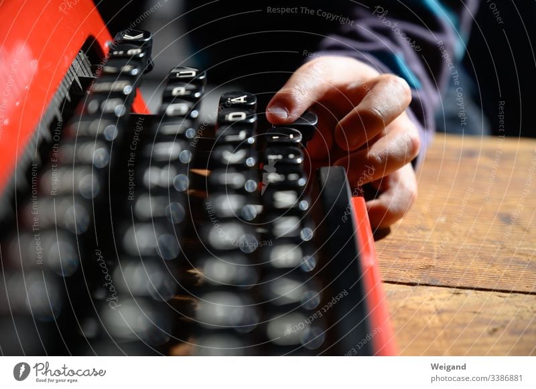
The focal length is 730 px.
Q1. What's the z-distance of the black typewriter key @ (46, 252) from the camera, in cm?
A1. 14.0 centimeters

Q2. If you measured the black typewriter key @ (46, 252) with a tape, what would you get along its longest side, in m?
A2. 0.014 meters

